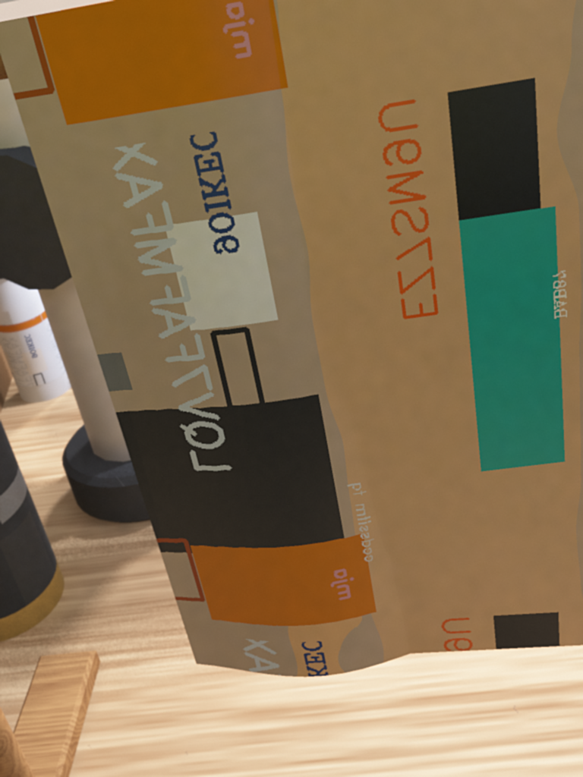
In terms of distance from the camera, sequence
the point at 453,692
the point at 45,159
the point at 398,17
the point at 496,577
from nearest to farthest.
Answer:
the point at 398,17, the point at 45,159, the point at 496,577, the point at 453,692

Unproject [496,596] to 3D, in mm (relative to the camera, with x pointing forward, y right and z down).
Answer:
(304, 68, 69)

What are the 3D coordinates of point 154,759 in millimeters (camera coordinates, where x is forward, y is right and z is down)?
(412, -62, 167)

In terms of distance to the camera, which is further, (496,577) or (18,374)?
(18,374)

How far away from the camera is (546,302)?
0.252m

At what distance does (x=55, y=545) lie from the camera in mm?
560

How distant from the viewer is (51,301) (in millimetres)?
511

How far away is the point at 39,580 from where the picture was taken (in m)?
0.497

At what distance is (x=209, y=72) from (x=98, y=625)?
347mm

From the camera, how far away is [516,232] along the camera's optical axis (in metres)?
0.243

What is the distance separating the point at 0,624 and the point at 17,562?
3.7 centimetres

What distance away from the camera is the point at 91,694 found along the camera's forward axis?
449 millimetres

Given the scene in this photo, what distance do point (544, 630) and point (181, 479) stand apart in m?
0.134

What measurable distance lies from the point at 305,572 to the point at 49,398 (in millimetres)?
467

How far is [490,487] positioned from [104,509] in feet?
1.089

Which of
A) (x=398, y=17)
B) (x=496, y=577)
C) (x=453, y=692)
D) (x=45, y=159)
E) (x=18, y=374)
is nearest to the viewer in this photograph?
(x=398, y=17)

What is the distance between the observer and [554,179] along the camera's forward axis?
235mm

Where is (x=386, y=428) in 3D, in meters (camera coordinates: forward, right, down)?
(0.274, 0.029, 0.012)

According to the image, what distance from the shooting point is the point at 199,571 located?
1.014ft

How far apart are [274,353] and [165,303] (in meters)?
0.034

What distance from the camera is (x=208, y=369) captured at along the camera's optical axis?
26.6 centimetres
